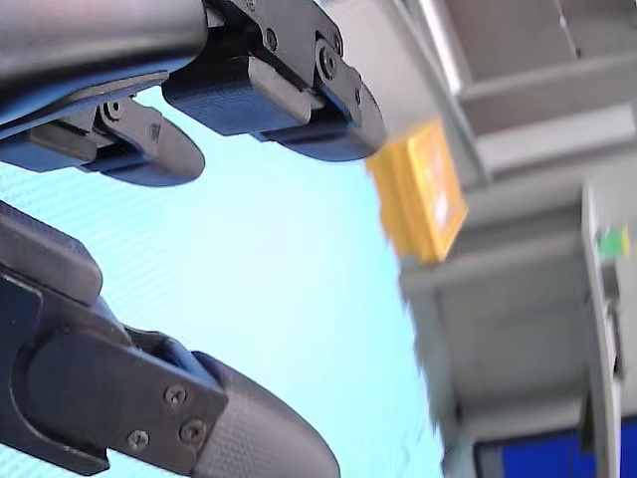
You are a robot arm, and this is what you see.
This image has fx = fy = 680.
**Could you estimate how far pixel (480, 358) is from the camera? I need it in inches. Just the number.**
94.3

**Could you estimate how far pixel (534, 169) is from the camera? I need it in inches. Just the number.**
97.0

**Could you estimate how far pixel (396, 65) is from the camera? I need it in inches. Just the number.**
74.2

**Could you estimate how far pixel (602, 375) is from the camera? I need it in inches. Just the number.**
57.6

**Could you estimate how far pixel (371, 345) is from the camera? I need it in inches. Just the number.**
18.8

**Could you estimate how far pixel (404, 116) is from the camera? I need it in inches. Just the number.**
86.5

